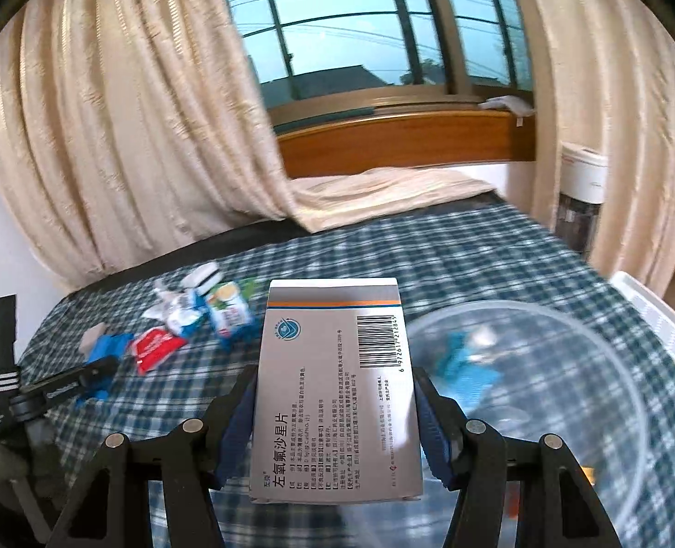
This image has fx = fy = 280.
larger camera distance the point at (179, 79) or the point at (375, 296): point at (179, 79)
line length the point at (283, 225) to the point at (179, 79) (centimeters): 33
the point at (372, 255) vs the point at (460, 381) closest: point at (460, 381)
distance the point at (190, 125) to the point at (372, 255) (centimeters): 33
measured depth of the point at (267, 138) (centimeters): 39
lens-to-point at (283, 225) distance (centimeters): 52
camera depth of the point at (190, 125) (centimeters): 34
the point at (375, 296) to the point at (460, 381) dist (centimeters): 9
